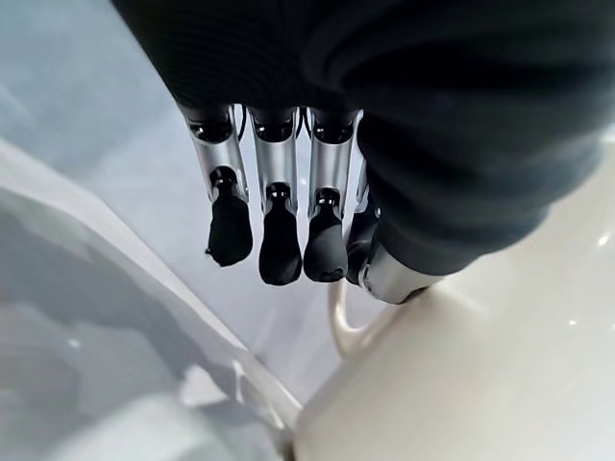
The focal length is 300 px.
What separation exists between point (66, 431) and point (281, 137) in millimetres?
107

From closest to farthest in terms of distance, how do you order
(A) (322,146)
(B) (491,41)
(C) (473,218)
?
1. (B) (491,41)
2. (C) (473,218)
3. (A) (322,146)

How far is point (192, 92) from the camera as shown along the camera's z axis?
7.3 cm

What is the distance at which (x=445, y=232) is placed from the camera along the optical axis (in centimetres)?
7.1

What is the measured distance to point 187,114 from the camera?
9.5 cm

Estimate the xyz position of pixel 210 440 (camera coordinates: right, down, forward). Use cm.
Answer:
(-2.9, 5.4, 8.4)

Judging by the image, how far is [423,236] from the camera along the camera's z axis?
75mm

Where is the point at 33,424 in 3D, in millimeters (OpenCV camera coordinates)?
(-59, 37, 62)

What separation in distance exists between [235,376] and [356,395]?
65 millimetres

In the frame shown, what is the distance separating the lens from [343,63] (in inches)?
2.13

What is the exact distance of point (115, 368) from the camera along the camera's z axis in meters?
0.09

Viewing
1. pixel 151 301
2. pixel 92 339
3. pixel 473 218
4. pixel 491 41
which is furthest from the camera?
pixel 151 301

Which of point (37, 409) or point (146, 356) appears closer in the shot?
point (37, 409)

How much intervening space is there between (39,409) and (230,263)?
67 mm

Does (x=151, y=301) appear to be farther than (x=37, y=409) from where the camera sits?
Yes

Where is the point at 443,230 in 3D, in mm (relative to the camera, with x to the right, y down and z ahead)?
(30, -4, 70)

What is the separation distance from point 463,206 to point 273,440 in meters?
0.10

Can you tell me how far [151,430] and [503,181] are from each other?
0.311 ft

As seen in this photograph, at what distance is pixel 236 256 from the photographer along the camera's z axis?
0.12m

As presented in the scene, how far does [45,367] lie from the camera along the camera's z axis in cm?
8.2

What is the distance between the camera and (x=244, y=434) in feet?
0.33

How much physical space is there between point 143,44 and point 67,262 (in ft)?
0.40

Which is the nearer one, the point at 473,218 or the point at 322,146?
the point at 473,218
